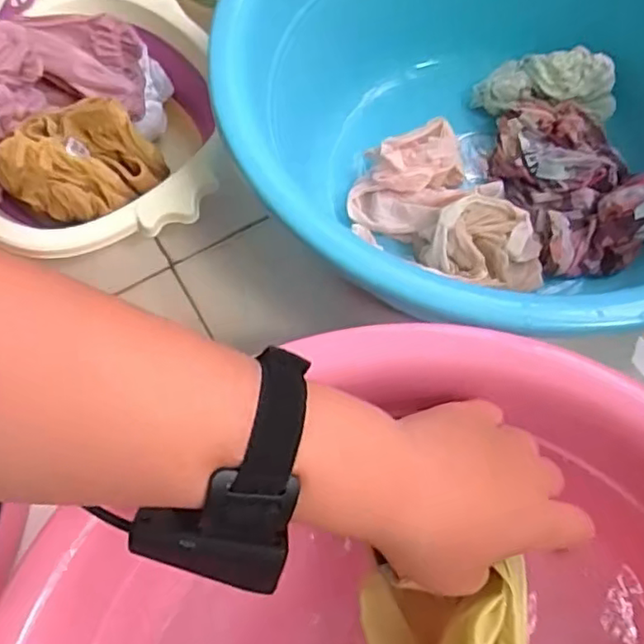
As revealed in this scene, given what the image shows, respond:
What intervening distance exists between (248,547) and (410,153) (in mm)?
403

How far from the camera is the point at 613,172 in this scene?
59.2 centimetres

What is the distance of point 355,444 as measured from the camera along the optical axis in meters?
0.270

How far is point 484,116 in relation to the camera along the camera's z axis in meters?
0.648

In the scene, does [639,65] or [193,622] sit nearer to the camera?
[193,622]

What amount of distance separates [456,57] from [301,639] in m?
0.553

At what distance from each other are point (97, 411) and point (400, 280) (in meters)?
0.219

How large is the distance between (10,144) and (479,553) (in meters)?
0.438

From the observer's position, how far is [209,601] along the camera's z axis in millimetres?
429

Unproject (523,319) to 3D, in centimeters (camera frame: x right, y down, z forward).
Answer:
(11.9, -0.1, 37.8)

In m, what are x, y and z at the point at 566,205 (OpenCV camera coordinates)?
(0.223, -0.107, 0.583)

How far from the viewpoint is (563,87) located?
0.586m

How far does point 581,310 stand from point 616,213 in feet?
0.696

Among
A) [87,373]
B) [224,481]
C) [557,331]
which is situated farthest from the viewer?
[557,331]

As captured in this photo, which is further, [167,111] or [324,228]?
[167,111]

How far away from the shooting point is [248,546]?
0.943 feet

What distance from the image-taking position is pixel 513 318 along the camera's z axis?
1.243ft

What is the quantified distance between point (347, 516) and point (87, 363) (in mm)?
124

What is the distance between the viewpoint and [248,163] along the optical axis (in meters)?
0.419

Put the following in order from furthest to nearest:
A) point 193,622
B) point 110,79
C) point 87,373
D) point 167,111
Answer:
1. point 167,111
2. point 110,79
3. point 193,622
4. point 87,373

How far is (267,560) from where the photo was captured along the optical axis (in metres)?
0.291

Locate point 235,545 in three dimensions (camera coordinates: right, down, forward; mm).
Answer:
(-39, 100, 286)

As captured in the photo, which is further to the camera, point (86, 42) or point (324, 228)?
point (86, 42)
